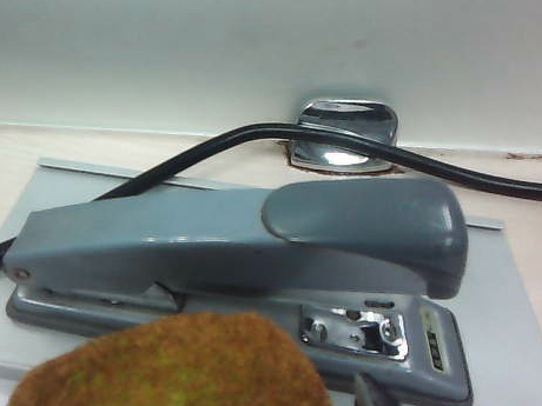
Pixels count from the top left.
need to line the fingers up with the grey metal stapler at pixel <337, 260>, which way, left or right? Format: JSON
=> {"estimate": "right"}
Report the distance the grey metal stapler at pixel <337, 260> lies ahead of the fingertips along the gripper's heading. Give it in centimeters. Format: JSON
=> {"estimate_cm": 3.6}
